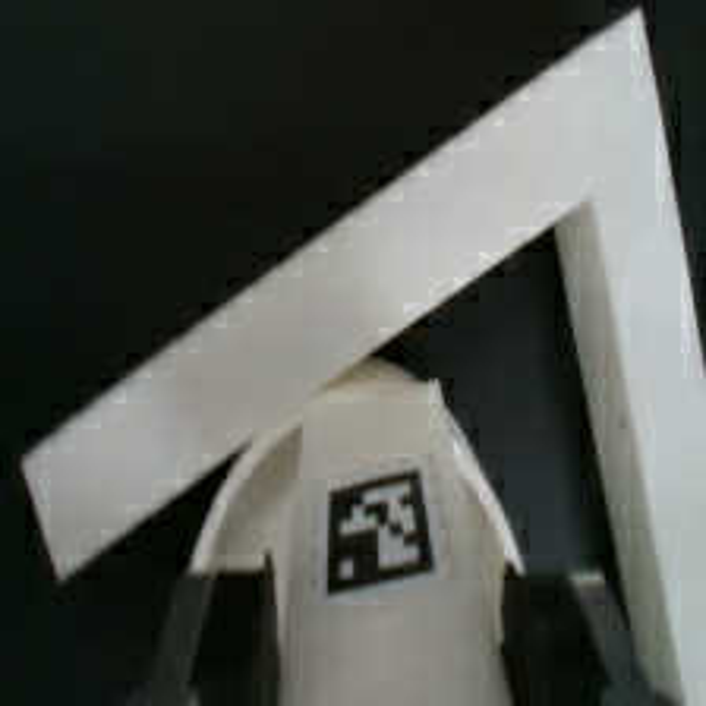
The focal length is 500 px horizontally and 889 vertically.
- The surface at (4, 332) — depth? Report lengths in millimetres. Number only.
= 155
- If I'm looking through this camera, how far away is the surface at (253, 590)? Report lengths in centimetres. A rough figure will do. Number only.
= 7
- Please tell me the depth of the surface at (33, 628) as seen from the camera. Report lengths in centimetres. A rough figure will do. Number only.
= 16
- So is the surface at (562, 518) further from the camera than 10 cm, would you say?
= yes
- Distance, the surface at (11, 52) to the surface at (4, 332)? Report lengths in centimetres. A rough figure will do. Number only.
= 5
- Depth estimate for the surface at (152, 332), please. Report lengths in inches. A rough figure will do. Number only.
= 6
